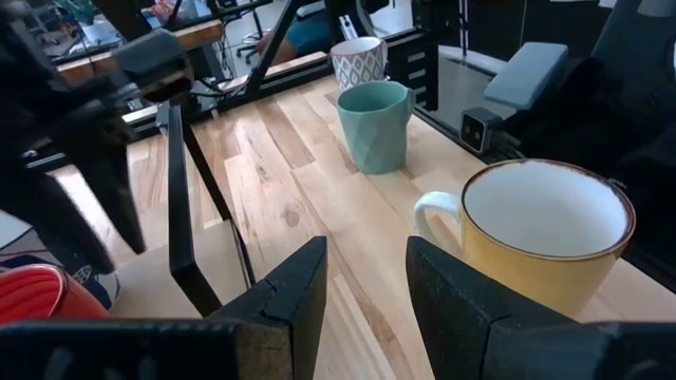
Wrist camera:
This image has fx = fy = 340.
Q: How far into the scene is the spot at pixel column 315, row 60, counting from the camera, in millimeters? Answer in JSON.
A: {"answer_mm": 802}
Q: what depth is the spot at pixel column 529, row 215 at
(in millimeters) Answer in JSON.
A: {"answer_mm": 242}
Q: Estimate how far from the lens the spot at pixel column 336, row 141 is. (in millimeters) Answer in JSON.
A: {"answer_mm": 545}
